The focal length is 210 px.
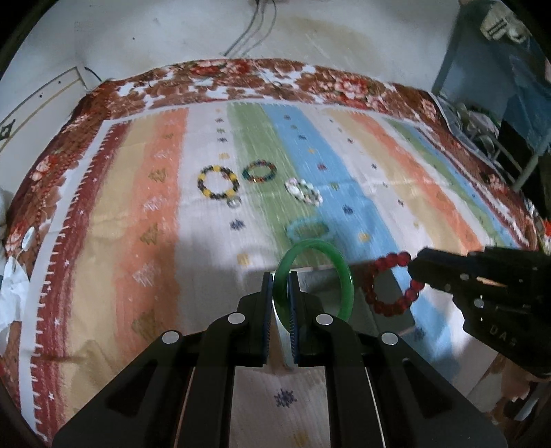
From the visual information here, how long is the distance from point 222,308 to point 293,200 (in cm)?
20.8

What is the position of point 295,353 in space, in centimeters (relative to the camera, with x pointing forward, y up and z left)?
(6.8, -4.6, -0.6)

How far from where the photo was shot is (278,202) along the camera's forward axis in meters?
0.35

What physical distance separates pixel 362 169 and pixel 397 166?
0.14 m

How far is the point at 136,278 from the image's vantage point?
0.22 m

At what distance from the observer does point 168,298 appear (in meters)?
0.21

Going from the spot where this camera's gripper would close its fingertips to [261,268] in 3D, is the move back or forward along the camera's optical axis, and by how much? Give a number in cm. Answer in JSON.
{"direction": "forward", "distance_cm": 13.6}

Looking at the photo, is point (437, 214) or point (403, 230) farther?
point (437, 214)

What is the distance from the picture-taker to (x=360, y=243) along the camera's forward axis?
31.4 cm

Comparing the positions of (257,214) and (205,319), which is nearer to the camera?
(205,319)

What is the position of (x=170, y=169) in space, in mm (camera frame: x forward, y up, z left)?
(359, 112, 210)

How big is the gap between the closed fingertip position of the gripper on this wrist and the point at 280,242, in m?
0.17

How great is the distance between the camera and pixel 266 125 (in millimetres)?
499

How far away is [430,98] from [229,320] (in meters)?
1.50

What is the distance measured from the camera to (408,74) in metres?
0.89

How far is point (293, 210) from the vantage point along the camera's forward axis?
34.0 centimetres

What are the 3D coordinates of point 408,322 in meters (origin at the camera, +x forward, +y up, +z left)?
(0.173, -0.098, -0.134)

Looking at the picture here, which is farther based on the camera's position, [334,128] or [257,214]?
[334,128]

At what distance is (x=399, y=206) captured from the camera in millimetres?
388

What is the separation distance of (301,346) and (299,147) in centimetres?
45.1

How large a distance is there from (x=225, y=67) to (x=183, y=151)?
65.6 centimetres

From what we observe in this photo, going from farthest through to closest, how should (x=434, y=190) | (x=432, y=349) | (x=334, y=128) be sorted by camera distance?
(x=334, y=128) → (x=434, y=190) → (x=432, y=349)

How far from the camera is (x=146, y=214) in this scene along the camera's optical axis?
29.1 cm

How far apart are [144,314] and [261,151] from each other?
0.37m

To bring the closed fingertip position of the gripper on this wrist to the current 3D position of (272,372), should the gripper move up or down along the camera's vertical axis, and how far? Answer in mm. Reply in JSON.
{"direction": "down", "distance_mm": 118}

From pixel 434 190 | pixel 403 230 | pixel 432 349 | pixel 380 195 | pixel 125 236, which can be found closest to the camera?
pixel 432 349

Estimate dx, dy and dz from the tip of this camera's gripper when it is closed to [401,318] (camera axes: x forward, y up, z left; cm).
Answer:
(4.6, -5.9, -12.6)
